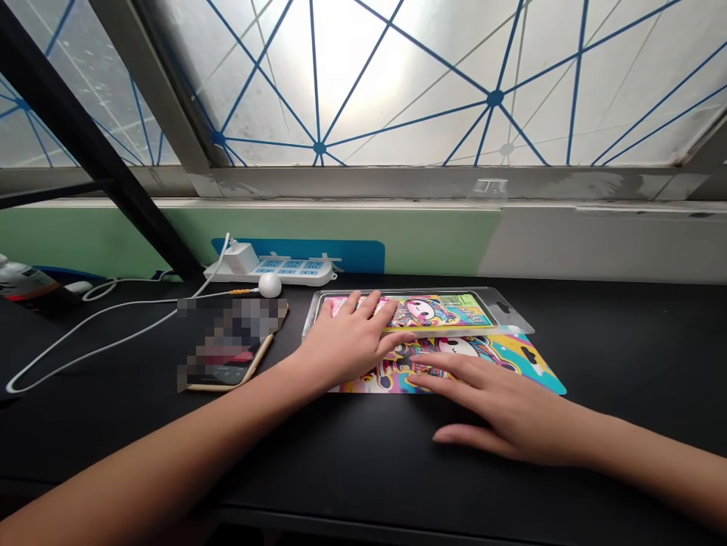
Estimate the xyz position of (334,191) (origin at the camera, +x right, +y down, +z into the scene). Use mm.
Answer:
(-54, -205, 449)

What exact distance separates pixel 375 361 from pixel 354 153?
419 mm

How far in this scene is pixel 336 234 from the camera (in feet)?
1.477

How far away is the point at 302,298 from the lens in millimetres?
424

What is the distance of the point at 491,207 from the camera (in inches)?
14.74

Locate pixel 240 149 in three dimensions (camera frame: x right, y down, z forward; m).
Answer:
(-0.211, -0.283, 0.410)

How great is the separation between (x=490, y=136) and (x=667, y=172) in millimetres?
298

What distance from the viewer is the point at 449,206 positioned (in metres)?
0.392

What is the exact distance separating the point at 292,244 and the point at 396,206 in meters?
0.222

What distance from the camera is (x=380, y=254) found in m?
0.471

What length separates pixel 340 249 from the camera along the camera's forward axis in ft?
1.552

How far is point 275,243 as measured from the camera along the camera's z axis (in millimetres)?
475

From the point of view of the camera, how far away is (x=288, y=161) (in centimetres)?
41.7

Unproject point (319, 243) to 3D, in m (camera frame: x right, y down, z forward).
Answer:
(-0.084, -0.078, 0.465)

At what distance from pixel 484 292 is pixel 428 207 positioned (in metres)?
0.202

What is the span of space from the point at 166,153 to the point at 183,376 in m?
0.533

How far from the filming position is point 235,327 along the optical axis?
56.5cm
